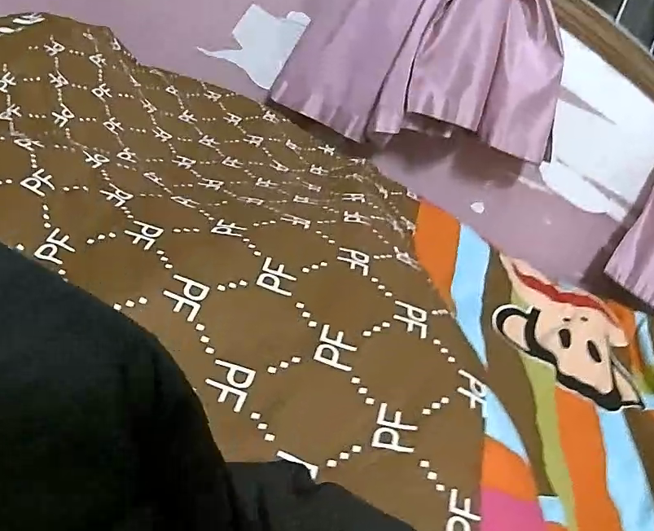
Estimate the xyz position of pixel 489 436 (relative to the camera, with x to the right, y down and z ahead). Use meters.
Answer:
(0.114, 0.108, 0.315)

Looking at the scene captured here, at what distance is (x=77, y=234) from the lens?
33.8 cm

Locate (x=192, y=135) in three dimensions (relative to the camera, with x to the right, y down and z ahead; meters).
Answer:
(-0.179, -0.186, 0.672)

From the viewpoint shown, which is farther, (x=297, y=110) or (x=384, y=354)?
(x=297, y=110)

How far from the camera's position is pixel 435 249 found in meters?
0.69

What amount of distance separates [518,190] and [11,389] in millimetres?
992

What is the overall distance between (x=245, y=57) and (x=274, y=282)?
686 mm

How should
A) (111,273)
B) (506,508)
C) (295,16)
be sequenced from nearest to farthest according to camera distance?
(506,508) → (111,273) → (295,16)

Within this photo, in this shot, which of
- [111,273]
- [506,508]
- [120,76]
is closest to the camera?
[506,508]

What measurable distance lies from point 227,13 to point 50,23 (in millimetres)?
335

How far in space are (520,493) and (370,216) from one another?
1.016ft

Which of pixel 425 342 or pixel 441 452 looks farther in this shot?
pixel 425 342

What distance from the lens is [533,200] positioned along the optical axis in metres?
0.95

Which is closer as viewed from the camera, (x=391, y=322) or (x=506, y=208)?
(x=391, y=322)

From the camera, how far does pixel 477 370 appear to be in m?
0.36

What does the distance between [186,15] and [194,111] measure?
29.4cm

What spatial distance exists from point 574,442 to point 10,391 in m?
0.61

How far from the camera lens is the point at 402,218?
0.71 metres

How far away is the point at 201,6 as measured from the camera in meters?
0.86

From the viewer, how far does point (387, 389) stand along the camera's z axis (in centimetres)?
31.6

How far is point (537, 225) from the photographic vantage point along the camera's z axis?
976 mm

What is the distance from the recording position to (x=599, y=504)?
0.47m

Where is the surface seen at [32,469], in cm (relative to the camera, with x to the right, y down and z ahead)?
(-5.8, 4.0, 8.2)
